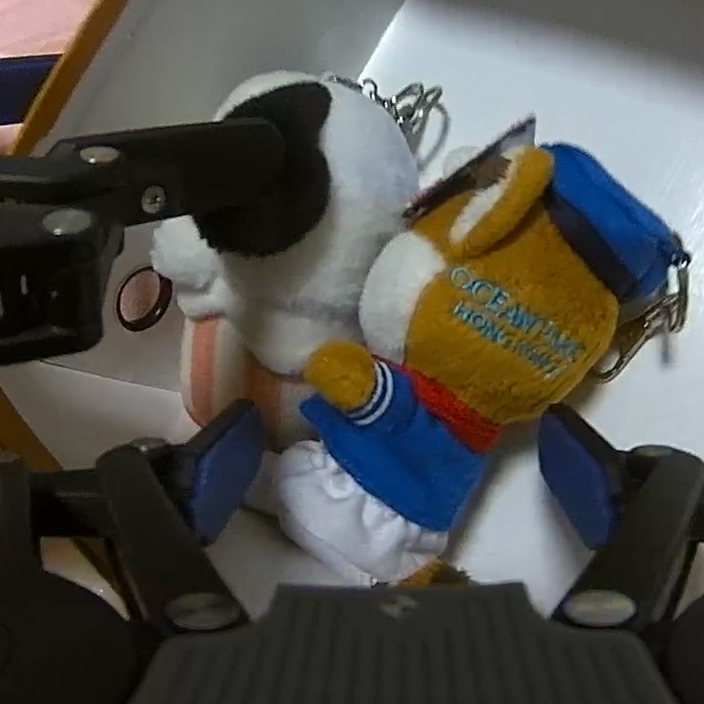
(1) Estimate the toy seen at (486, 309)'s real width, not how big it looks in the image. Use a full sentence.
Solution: Side to side, the width of the toy seen at (486, 309) is about 49 mm.
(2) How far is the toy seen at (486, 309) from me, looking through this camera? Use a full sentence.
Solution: In camera coordinates, the toy seen at (486, 309) has a depth of 140 mm.
